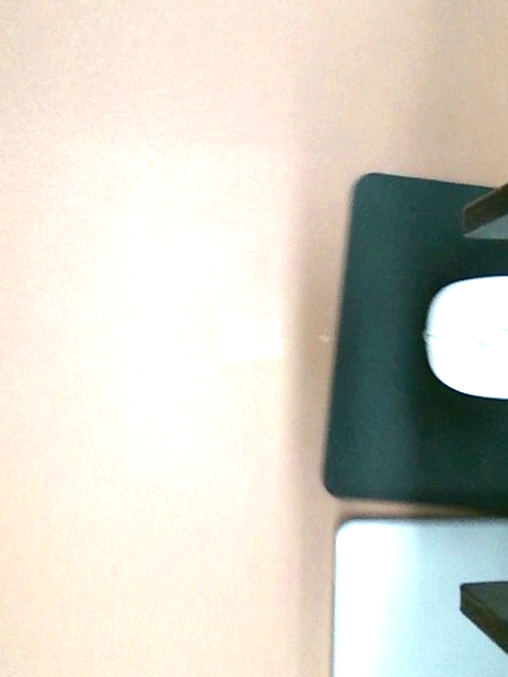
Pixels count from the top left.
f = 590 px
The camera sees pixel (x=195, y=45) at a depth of 29.3 cm.
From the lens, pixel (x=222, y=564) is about 28.9 cm away.
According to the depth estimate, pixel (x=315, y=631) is 29.0 cm from the camera.
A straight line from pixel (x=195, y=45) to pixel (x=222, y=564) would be 25.7 cm long.
